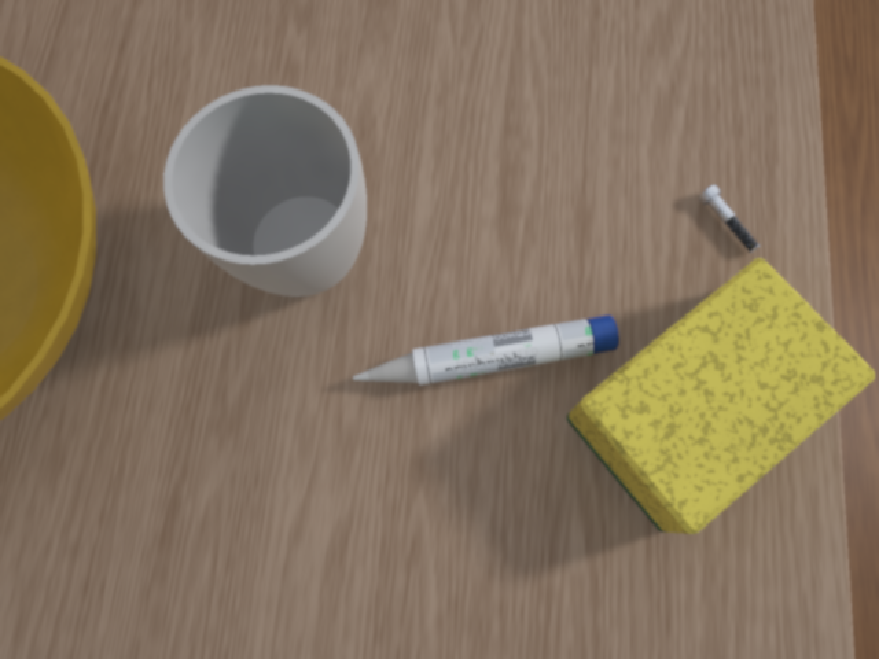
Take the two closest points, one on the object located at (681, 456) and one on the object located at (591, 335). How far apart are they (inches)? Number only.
0.3
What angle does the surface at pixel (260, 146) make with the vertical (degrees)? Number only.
7
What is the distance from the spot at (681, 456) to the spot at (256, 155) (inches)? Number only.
8.2
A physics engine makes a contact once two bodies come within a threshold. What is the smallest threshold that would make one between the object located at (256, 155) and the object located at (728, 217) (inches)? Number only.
5.9
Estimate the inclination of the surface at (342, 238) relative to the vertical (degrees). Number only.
2
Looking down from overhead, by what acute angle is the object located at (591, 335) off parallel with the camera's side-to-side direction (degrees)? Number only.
10
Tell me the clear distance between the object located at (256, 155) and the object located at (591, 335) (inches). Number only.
1.6
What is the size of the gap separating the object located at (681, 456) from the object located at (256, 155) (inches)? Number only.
4.2
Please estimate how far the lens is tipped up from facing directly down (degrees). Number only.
15
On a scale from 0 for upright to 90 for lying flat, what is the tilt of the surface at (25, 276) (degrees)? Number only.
90
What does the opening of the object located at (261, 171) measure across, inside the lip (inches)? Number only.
2.6
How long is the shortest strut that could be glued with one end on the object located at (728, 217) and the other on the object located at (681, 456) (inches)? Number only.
0.7
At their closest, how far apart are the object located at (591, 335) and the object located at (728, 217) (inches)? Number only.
2.7
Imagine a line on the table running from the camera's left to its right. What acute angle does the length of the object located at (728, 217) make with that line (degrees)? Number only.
57
